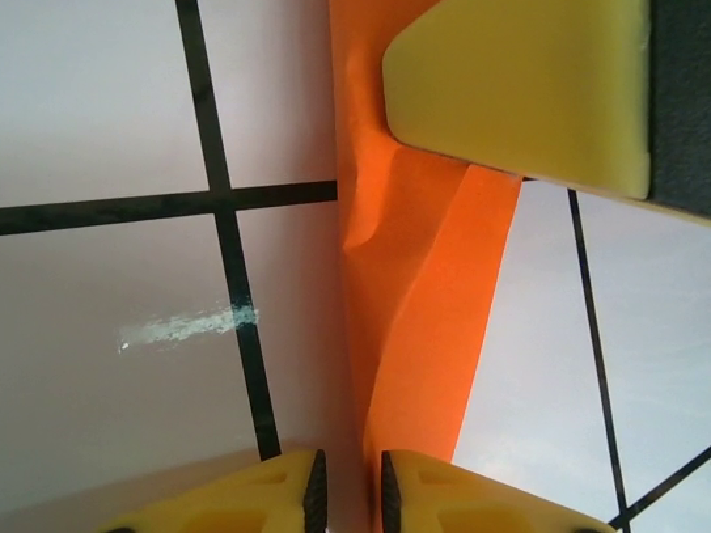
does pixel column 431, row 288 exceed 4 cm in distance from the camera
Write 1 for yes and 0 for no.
1
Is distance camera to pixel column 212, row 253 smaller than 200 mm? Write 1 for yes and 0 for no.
1
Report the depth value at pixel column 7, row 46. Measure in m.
approximately 0.075 m
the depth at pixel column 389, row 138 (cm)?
approximately 8.9 cm
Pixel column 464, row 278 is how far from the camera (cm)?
approximately 10.5 cm
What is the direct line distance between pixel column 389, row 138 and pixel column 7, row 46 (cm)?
approximately 5.9 cm
